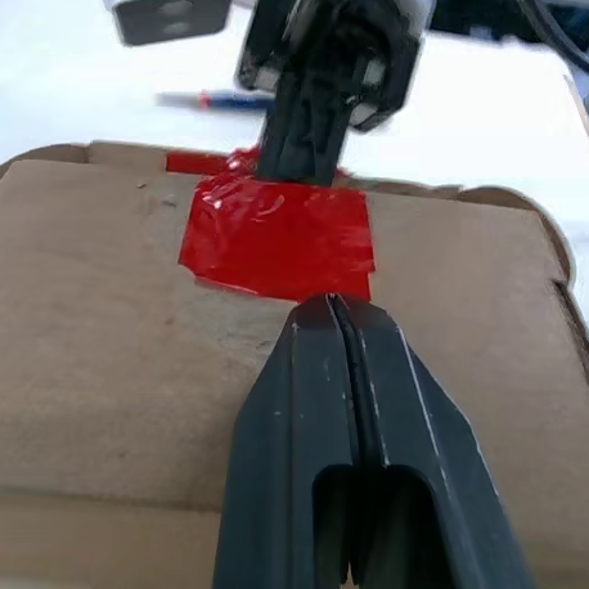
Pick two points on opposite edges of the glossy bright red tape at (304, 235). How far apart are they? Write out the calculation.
Actual size ≈ 4.9 cm
Opposite edges: (191, 205), (371, 254)
Size in pixels = sqrt((371 - 191)^2 + (254 - 205)^2) = 187 px
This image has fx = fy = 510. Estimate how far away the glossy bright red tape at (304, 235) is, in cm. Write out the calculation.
Depth = focal length * actual size / size in pixels = 510 * 4.9 / 187 = 13.4 cm
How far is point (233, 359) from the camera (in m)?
0.103
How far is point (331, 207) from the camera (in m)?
0.137
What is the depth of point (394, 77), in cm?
16.9
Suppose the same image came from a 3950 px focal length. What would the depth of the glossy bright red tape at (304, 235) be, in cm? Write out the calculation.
Depth = focal length * actual size / size in pixels = 3950 * 4.9 / 187 = 103.5 cm
